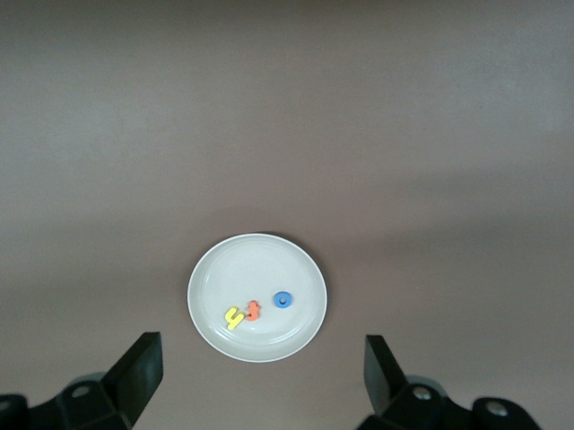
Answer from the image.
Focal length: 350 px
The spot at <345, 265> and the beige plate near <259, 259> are 12.5 cm apart.
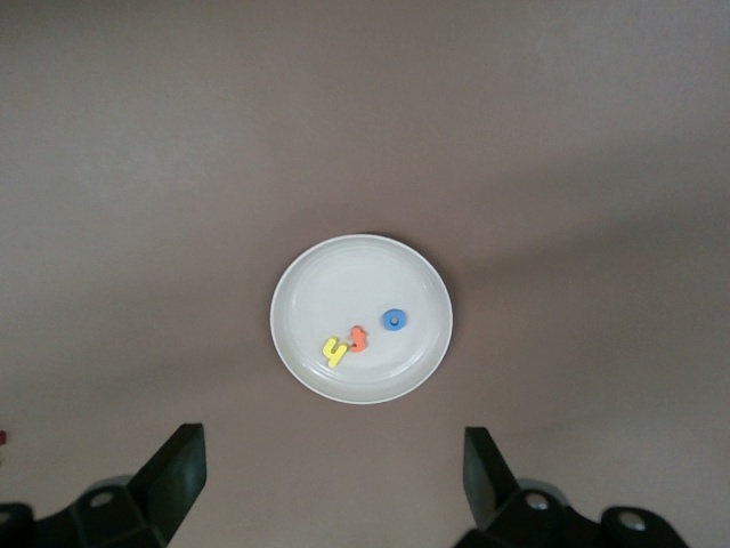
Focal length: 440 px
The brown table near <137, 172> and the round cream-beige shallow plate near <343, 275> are 24.5 cm apart.
